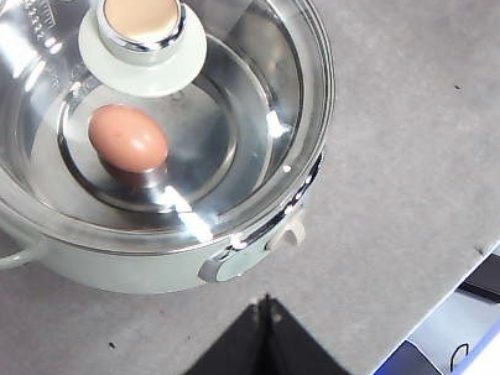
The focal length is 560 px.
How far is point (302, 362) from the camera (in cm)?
9.8
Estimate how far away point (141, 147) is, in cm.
40.0
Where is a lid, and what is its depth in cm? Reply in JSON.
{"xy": [233, 56], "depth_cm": 46.2}
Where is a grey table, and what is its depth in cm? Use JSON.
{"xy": [454, 93], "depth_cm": 55.0}
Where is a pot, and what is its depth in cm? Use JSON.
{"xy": [126, 266], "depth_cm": 33.4}
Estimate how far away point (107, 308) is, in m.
0.44
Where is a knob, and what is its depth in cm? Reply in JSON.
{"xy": [142, 17], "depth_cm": 30.1}
